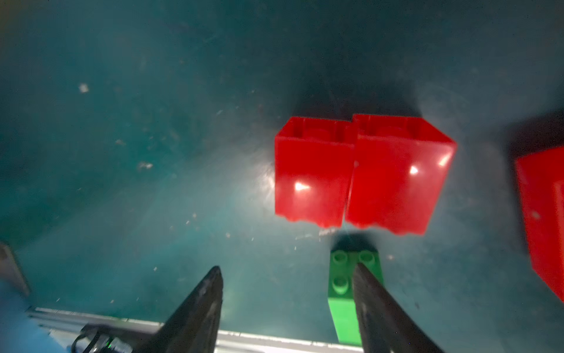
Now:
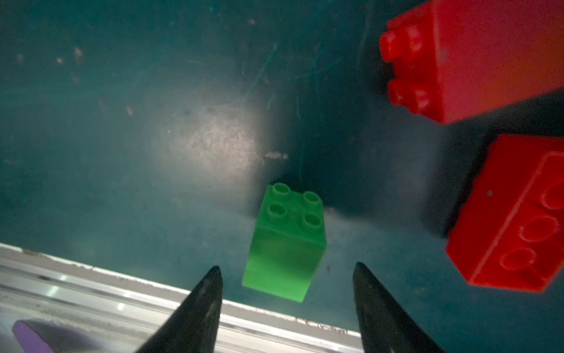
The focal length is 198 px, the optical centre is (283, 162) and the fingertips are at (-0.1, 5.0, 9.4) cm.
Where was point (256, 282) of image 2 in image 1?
[347, 337]
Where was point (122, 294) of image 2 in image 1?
[264, 351]
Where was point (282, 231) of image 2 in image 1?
[351, 302]
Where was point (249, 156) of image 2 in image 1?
[308, 238]
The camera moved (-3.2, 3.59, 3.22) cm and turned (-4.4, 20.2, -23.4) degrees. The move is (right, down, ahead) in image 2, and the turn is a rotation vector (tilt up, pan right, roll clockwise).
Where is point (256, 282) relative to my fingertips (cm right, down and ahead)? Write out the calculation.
Same point in image 1: (347, 337)
Lens distortion: small, but non-square pixels can throw off triangulation
Depth ≈ 9.7 cm
Right of the camera ≈ -1.3 cm
Down from the camera ≈ 5.5 cm
Offset = (right, down, depth) - fingertips = (-1.3, 5.5, 9.7) - (-0.1, 5.0, 9.4) = (-1.2, 0.5, 0.3) cm
Between the fingers? yes
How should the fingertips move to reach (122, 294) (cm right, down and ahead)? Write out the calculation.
Same point in image 1: (264, 351)
Lens distortion: small, but non-square pixels can throw off triangulation
Depth ≈ 17.1 cm
Right of the camera ≈ -13.9 cm
Down from the camera ≈ 10.7 cm
Offset = (right, down, depth) - fingertips = (-13.9, 10.7, 17.1) - (-0.1, 5.0, 9.4) = (-13.8, 5.7, 7.7) cm
Between the fingers? no
